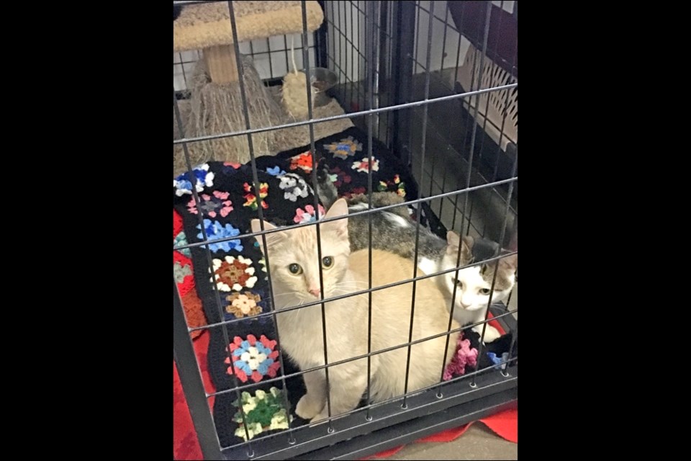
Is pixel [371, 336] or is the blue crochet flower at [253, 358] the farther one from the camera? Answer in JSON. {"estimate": "blue crochet flower at [253, 358]"}
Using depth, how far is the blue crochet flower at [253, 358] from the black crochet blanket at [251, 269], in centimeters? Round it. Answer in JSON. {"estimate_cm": 21}
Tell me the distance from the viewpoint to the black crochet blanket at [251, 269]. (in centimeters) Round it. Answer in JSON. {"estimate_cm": 143}
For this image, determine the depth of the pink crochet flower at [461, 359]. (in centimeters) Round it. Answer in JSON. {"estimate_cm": 125}
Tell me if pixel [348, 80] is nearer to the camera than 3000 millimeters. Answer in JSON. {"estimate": true}
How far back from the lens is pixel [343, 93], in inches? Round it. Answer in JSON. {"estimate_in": 76}
